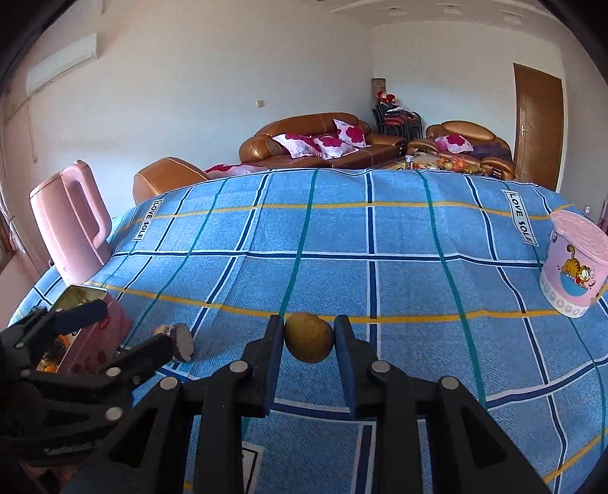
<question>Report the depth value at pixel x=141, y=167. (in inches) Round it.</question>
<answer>around 66 in</answer>
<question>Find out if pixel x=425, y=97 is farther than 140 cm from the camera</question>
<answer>yes</answer>
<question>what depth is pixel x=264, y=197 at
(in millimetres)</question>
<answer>around 320 mm</answer>
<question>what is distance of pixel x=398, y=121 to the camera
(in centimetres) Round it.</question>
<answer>around 298 cm</answer>
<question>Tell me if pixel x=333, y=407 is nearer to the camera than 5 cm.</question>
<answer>no</answer>
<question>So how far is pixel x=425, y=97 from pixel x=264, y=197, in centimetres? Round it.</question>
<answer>around 420 cm</answer>
